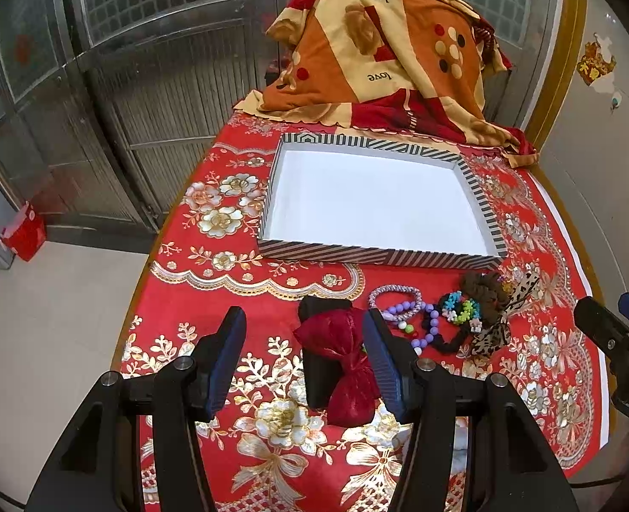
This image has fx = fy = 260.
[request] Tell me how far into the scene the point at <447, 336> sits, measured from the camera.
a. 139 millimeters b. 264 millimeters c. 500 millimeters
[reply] b.
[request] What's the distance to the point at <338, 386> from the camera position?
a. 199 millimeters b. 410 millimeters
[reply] a.
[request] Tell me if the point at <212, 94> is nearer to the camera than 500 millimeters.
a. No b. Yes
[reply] a.
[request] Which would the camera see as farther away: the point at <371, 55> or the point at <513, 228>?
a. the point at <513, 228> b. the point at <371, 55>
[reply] b.
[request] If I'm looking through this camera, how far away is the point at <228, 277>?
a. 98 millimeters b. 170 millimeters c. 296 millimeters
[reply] c.
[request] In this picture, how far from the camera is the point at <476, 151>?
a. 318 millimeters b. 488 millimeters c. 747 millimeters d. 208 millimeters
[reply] b.
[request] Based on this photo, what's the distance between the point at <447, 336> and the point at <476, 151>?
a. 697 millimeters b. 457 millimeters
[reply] b.
